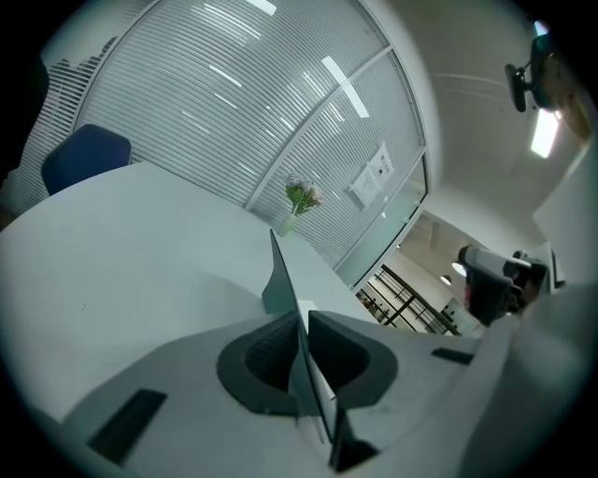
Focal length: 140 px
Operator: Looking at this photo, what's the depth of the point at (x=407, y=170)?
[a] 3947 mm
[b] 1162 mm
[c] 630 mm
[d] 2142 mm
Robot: [b] 1162 mm
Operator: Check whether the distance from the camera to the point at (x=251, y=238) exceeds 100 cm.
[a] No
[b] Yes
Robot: [a] No
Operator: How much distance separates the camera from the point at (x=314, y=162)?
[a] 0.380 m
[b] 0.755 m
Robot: [b] 0.755 m
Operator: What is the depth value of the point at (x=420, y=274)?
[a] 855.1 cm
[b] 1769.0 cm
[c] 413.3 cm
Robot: [c] 413.3 cm
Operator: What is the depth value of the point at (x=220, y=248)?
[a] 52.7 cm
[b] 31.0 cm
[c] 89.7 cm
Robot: [b] 31.0 cm
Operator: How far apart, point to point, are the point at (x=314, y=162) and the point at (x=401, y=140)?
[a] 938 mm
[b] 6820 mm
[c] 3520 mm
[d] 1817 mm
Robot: [a] 938 mm
